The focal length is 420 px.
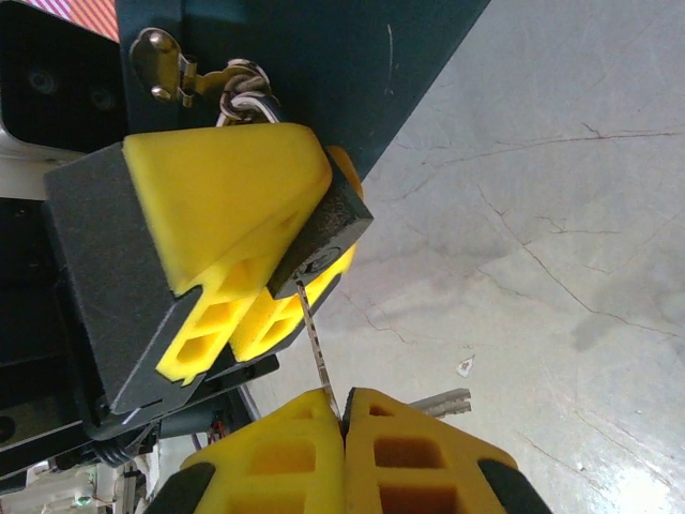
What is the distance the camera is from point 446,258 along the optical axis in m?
0.175

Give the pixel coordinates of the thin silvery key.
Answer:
[316,337]

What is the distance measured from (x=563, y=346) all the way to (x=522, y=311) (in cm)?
1.7

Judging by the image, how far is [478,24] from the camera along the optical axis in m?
0.163

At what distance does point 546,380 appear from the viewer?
0.135 m

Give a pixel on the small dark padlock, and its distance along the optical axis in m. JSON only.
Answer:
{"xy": [332, 220], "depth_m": 0.086}

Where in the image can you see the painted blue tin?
[321,64]

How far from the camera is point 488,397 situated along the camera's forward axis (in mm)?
155

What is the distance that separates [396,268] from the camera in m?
0.203

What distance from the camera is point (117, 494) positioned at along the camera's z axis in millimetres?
1161

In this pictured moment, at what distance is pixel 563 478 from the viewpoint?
12.9 cm

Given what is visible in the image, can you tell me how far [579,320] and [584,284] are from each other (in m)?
0.011

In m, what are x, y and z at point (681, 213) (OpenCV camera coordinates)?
(0.087, -0.011, 0.105)

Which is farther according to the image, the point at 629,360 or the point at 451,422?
the point at 451,422

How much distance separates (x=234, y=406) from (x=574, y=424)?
0.335 meters

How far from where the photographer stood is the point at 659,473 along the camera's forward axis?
108mm

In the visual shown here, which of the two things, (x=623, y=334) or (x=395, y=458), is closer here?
(x=395, y=458)

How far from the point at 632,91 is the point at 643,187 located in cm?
2.8

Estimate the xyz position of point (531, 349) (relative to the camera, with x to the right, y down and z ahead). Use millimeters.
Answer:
(65, 31, 140)

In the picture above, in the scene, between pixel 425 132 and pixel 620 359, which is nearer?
pixel 620 359
